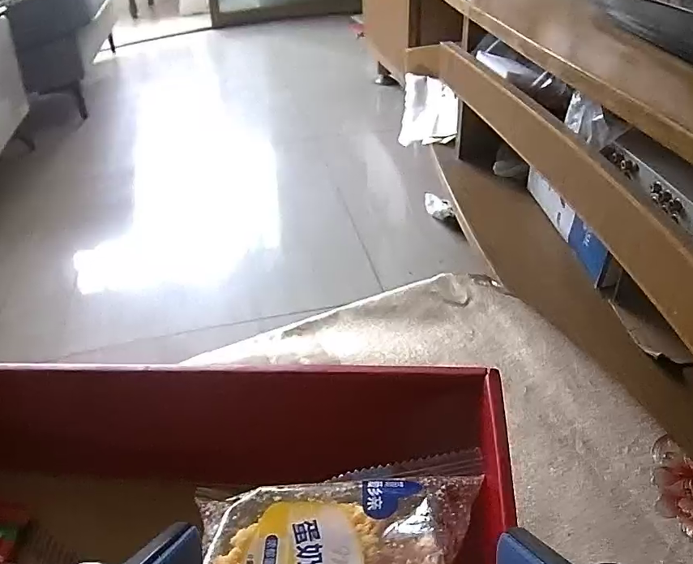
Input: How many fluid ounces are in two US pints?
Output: Two US pints equal 32 US fluid ounces.
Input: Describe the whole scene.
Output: A red open box holding a packaged snack sits in the foreground, beside a beige cloth-like surface. Behind it is a shiny tiled floor reflecting bright light, with a wooden cabinet with cluttered shelves on the right and grey furniture at the upper left.
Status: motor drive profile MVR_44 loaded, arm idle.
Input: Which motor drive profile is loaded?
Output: MVR_44
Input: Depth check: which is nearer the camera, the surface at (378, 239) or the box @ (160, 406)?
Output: The box @ (160, 406)
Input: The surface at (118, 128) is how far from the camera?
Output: Approx. 142.2 centimeters
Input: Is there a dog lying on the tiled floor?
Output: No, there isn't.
